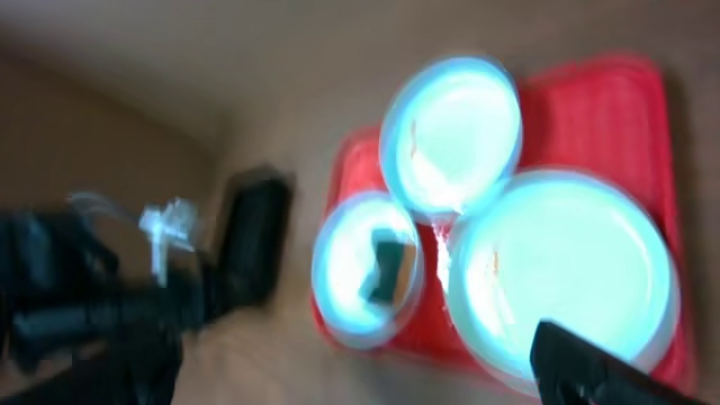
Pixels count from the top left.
Seen from the camera, the point at (386, 205) lies at a depth of 48cm.
Between the point at (667, 46) and the point at (98, 132), the object deeper in the scene is the point at (98, 132).
The straight-line distance between the point at (558, 270) and the point at (98, 132) is 95cm.
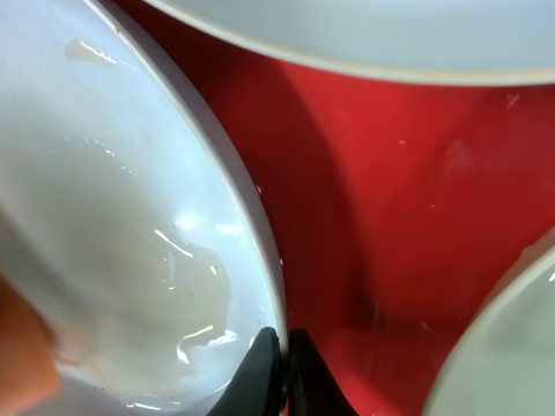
Seen from the camera, the point at (528, 135) lies at a depth of 7cm.
Between the point at (476, 101) and the point at (428, 355), the object deeper in the scene is the point at (428, 355).
The straight-line distance between the point at (476, 101) and the point at (495, 305) is 4cm.
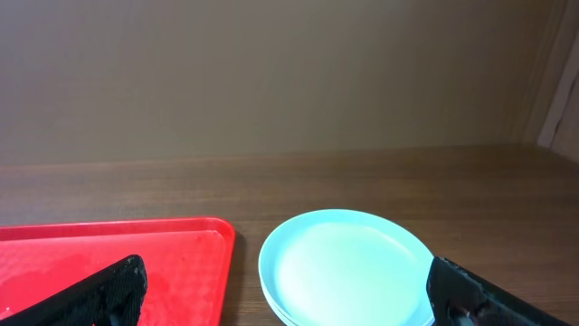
Seen from the camera, the point at (336, 84) lies at a depth of 58cm.
Between the point at (376, 254) and the point at (155, 62), the object deeper in the scene is the point at (155, 62).
The straight-line distance between the point at (261, 161) and the point at (336, 84) is 21cm.
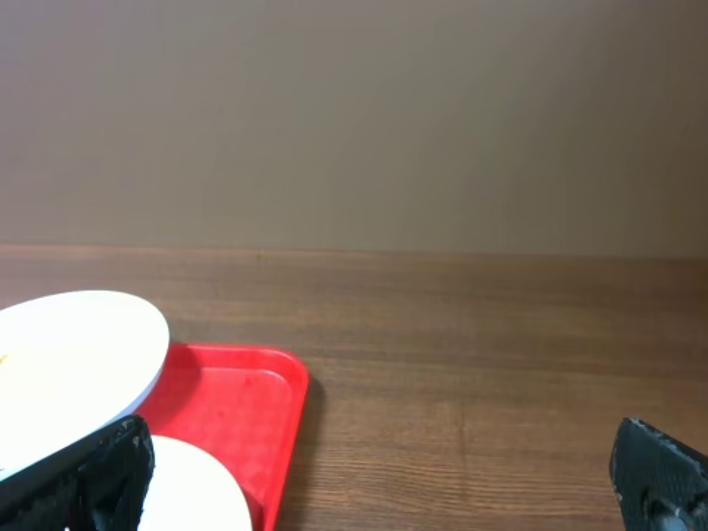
Seen from the camera, the point at (146, 120) lies at a depth of 55cm.
Between the point at (487, 115) and the point at (637, 369), the object deeper in the scene is the point at (487, 115).
The straight-line distance between the point at (604, 129) and the point at (146, 120) is 52cm.
